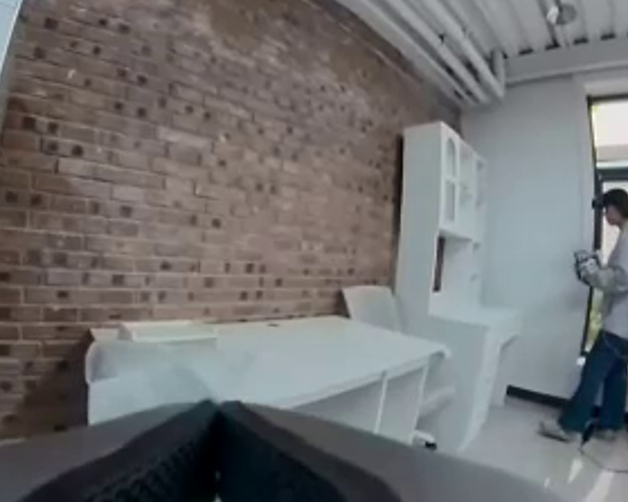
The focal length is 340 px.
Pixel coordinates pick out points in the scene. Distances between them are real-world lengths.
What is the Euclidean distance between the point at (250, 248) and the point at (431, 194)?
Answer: Approximately 122.4 centimeters.
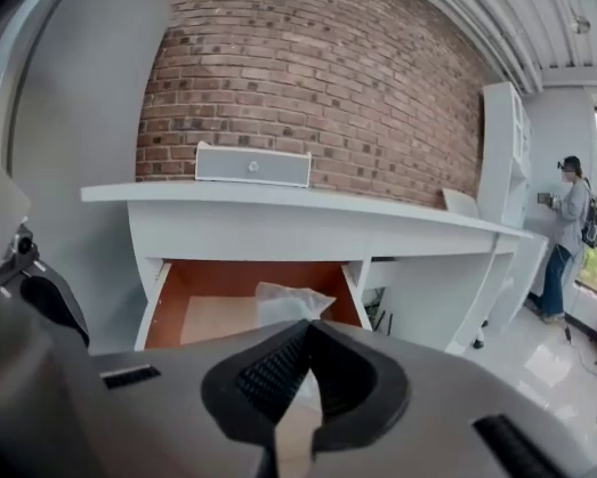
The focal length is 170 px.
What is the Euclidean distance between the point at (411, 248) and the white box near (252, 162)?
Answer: Approximately 34.6 centimeters.
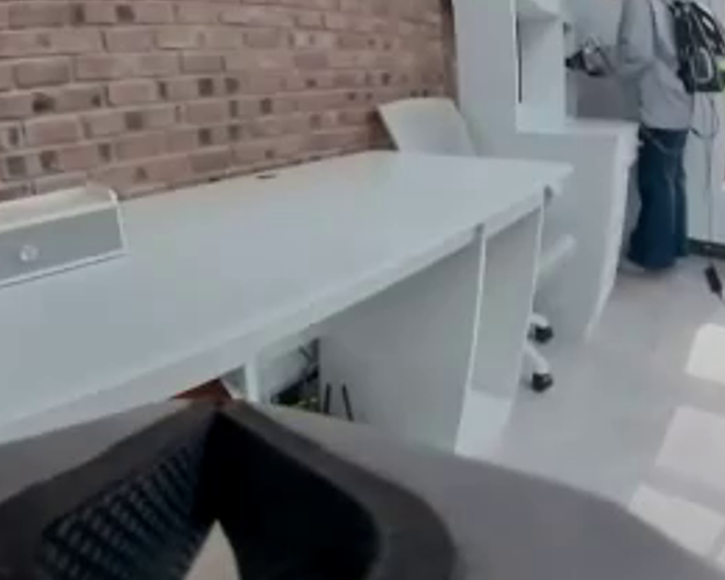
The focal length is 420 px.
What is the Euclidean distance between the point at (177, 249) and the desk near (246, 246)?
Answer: Approximately 9.3 centimeters.
